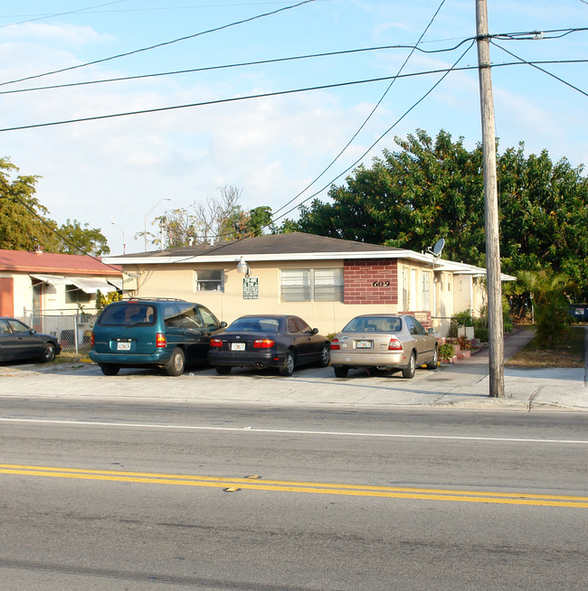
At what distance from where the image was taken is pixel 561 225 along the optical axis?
37.0 metres

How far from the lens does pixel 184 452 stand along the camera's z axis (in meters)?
8.77

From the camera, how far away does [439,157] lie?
132 ft

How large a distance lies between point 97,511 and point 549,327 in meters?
19.1

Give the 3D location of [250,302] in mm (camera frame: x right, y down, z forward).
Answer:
(-1366, 211, 22547)

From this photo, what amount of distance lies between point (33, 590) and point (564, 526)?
393 cm

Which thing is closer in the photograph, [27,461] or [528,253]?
[27,461]

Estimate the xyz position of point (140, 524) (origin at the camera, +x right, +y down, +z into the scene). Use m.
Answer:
(-1.24, 1.85, 5.83)

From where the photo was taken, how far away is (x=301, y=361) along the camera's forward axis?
18234 mm

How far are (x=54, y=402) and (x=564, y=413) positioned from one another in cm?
930

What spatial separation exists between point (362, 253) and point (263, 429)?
433 inches

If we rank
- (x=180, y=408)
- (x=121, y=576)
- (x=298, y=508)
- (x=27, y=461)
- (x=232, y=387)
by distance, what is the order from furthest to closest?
1. (x=232, y=387)
2. (x=180, y=408)
3. (x=27, y=461)
4. (x=298, y=508)
5. (x=121, y=576)

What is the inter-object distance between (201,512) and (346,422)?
532 cm

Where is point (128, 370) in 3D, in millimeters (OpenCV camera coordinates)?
(-4571, 2055, 19938)

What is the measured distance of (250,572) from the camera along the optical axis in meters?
4.77

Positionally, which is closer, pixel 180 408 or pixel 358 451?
pixel 358 451

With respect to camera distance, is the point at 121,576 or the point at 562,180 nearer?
the point at 121,576

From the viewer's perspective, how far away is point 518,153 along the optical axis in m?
38.4

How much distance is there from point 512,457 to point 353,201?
3421cm

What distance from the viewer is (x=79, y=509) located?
20.6 feet

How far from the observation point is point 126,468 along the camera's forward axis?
25.8ft

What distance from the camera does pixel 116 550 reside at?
17.1ft

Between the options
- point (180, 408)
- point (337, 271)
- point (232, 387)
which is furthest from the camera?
point (337, 271)
